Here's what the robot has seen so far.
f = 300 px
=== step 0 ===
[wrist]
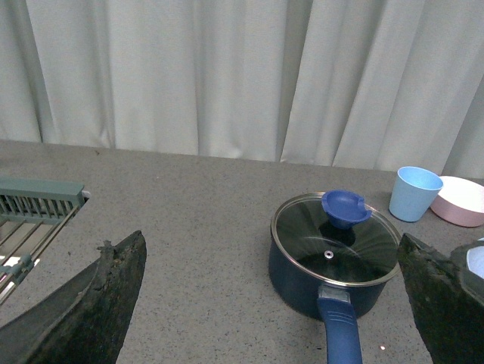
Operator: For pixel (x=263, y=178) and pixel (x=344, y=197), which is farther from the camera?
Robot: pixel (x=263, y=178)
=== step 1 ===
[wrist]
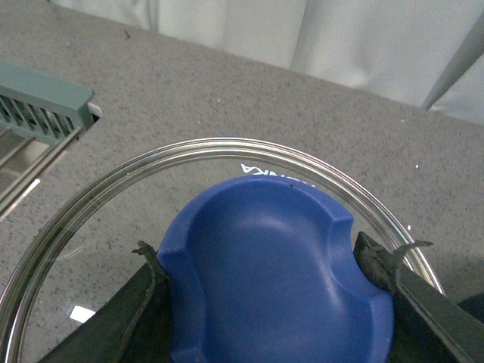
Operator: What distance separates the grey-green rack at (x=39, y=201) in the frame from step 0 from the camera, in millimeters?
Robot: 599
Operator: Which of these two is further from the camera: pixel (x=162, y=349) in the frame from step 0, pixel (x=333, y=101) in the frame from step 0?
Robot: pixel (x=333, y=101) in the frame from step 0
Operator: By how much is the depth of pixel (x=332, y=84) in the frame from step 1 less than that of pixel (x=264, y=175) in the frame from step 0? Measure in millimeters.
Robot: 265
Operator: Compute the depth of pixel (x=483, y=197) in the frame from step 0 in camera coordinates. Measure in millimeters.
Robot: 595
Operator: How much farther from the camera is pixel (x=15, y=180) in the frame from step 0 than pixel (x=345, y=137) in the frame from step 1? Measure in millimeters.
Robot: 259
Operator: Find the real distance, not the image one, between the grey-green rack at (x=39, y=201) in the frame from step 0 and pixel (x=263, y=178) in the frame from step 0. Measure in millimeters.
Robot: 463
